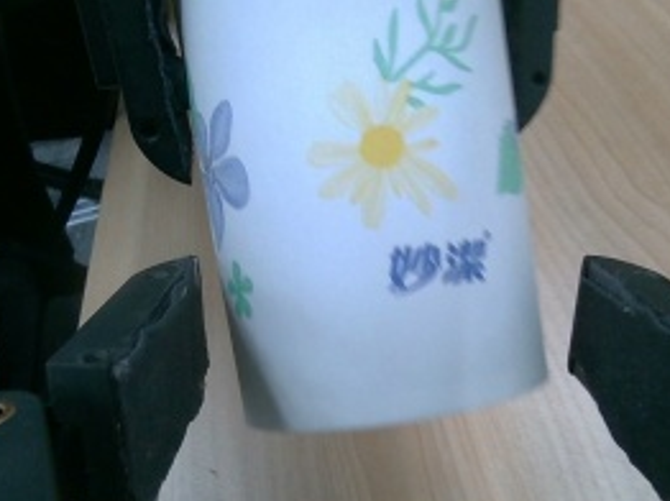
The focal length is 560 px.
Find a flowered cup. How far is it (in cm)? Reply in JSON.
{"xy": [346, 49], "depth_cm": 7.9}
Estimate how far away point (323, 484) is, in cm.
18.5
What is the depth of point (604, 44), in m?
0.301
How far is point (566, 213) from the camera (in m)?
0.236
